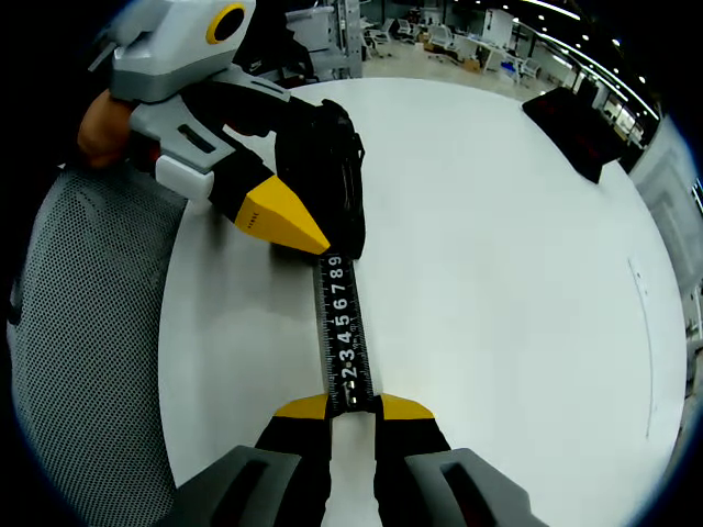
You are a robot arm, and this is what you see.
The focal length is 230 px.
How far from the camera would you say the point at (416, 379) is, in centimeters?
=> 12.7 centimeters
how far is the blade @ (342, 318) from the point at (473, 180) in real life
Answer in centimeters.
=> 18.0 centimeters
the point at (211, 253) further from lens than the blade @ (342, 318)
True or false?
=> true
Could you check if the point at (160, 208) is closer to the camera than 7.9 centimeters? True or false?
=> false
